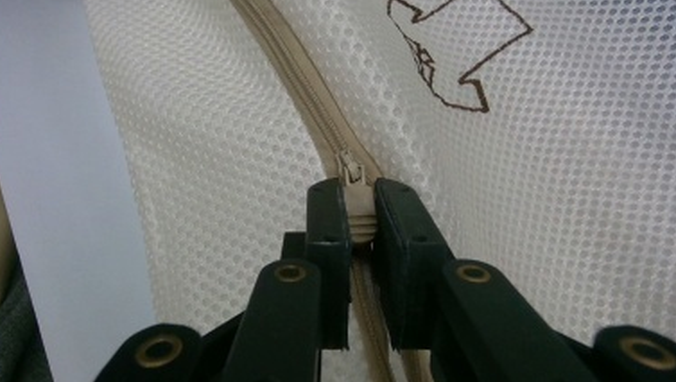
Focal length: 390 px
Query: Can you tell if point (571,97) is closer to the camera than point (287,101)?
Result: no
Query: Estimate depth: point (531,185). (in mm) Tell me briefly.
Result: The range from the camera to point (531,185) is 151 millimeters.
Query: How far is point (642,95) from point (287,101), in mm? Tell me briefly.
Result: Point (287,101) lies at a distance from point (642,95) of about 137 millimeters.
Query: Tell me the distance from the viewpoint to point (642,95). (in mm) Tell me briefly.
Result: In this image, the depth of point (642,95) is roughly 151 millimeters.
Query: From this vantage point, how far off is point (83,164), in mm? Tell me briefly.
Result: The depth of point (83,164) is 168 millimeters.
